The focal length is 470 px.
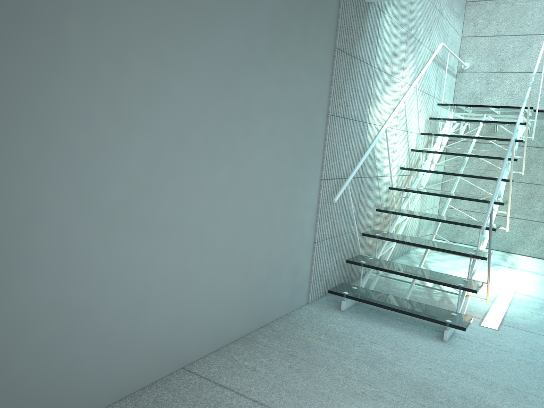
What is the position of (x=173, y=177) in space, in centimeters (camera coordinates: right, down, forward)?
(-39, -4, 186)

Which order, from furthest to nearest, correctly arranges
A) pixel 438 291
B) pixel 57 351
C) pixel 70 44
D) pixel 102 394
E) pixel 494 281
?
1. pixel 494 281
2. pixel 438 291
3. pixel 102 394
4. pixel 57 351
5. pixel 70 44

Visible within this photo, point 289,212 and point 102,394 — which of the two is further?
point 289,212

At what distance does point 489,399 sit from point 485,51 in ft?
14.6

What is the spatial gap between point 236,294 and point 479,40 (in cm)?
460

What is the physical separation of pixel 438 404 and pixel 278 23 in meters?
1.88

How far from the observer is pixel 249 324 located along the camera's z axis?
2.48 meters

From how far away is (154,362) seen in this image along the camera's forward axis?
1913 mm

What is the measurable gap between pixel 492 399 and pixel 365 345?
25.3 inches

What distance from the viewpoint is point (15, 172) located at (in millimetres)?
1329

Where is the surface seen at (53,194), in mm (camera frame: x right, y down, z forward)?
(-666, 20, 1438)

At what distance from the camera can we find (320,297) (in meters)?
3.17

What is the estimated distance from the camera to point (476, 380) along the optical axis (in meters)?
2.21

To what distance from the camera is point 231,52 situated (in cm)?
206

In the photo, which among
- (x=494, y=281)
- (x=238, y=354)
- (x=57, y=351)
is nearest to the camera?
(x=57, y=351)

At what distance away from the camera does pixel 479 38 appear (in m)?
5.43

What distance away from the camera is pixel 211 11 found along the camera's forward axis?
1.91 metres

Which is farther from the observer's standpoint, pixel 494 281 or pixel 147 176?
pixel 494 281

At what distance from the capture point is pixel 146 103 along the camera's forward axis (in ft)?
5.56

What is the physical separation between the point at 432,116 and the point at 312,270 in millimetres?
2693

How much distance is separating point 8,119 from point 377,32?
274cm

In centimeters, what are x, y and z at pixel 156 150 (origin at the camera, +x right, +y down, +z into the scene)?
(-43, -14, 177)
